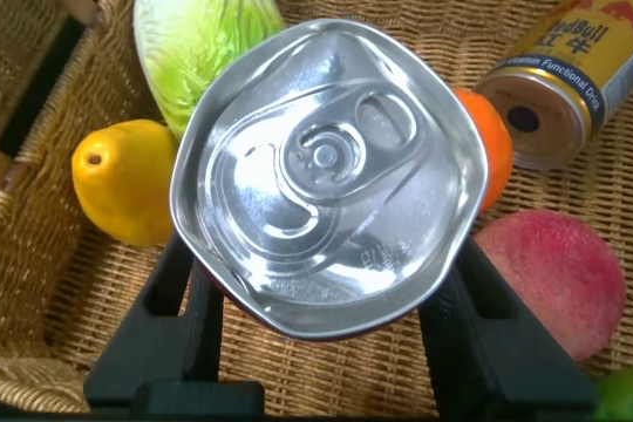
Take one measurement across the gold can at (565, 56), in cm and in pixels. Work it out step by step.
True size ≈ 5.9 cm
Endpoints: (535, 26), (617, 108)
Apparent size = √((617 - 535)² + (108 - 26)²) = 116 px
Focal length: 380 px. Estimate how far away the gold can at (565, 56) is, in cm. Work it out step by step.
Depth = focal length × true size / apparent size = 380 × 5.9 / 116 = 19.3 cm
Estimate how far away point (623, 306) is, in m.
0.16
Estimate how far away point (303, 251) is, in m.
0.09
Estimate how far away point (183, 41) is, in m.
0.20
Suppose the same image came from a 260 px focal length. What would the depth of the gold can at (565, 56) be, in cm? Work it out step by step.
Depth = focal length × true size / apparent size = 260 × 5.9 / 116 = 13.2 cm
